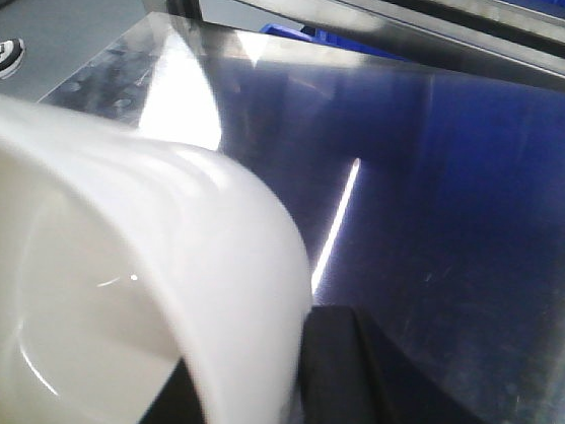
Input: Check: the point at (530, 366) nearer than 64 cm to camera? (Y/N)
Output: Y
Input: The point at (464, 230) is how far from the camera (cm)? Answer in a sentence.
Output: Relative to the camera, the point at (464, 230) sits at a depth of 35.6 cm.
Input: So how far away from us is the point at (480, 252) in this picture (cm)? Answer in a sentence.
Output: Looking through the camera, the point at (480, 252) is about 34.2 cm away.
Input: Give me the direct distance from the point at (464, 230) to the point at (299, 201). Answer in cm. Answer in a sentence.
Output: Going straight from the point at (464, 230) to the point at (299, 201) covers 12.1 cm.
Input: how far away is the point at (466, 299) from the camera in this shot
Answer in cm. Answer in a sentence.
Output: From the viewpoint of this photo, the point at (466, 299) is 32.1 cm away.
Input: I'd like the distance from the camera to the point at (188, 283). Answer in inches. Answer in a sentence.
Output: The z-distance from the camera to the point at (188, 283) is 3.2 in.
